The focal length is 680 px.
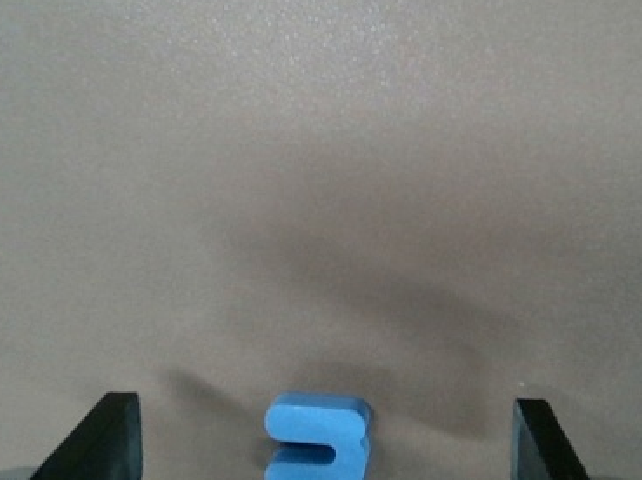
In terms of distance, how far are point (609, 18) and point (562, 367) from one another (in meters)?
0.08

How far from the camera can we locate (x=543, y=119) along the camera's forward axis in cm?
14.9

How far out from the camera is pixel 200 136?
6.42 inches

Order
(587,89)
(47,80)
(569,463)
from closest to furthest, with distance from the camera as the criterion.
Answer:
(569,463) → (587,89) → (47,80)

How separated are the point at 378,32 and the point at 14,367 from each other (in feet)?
0.41

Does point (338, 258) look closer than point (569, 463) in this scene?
No

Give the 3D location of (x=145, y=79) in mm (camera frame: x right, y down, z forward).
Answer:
(-42, -39, 163)

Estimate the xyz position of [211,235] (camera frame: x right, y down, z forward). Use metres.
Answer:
(-0.026, -0.001, 0.167)

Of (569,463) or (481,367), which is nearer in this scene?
(569,463)

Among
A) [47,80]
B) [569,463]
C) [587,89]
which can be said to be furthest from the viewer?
[47,80]

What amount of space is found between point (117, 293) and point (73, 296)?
1.2 cm

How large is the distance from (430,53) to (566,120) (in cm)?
3.5

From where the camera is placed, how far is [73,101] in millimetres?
167

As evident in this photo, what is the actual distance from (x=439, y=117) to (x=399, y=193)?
20 millimetres

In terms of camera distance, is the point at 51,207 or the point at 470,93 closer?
the point at 470,93

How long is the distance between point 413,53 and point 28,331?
12.0 centimetres

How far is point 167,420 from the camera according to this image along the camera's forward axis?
0.18 m

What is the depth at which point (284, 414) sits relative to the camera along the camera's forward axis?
0.17 metres

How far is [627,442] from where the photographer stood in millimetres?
160

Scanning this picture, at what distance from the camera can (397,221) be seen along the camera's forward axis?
159 mm

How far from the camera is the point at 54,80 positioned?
0.17 meters

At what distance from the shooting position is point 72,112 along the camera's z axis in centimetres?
16.7

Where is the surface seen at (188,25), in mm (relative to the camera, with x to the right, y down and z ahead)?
(-31, -51, 159)
